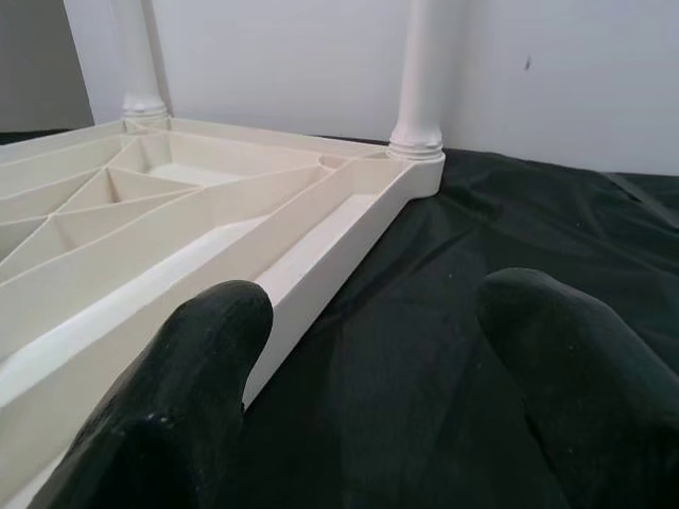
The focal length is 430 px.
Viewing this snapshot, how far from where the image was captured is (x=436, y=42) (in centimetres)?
31.6

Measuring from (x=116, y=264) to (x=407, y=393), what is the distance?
16.9cm

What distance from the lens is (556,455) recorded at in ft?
0.242

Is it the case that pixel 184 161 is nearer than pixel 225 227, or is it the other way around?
pixel 225 227

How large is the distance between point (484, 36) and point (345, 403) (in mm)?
387

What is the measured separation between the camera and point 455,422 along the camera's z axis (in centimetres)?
15.8

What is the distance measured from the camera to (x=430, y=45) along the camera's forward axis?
0.316 metres

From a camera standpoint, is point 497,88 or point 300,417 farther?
point 497,88

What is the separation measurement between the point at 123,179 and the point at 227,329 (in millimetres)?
294

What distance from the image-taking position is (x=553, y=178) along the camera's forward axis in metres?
0.383

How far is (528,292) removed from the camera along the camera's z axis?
0.085 m

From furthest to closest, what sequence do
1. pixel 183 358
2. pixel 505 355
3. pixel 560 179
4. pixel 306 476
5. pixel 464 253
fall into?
pixel 560 179
pixel 464 253
pixel 306 476
pixel 505 355
pixel 183 358

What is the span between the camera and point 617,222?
31.2 cm

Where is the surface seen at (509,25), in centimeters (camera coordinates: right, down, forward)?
(16.2, -21.1, 40.4)

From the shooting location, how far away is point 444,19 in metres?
0.312

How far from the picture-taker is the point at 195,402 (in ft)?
0.207

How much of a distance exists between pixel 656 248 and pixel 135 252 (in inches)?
12.82

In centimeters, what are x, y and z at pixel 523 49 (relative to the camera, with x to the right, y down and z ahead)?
(17.8, -19.2, 41.0)

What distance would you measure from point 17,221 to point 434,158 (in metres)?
0.284

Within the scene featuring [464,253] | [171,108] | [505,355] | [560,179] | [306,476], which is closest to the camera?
[505,355]

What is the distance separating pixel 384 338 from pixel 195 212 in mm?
157

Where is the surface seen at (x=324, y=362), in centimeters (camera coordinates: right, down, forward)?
(-0.6, 4.9, 18.6)

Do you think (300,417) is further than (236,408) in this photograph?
Yes
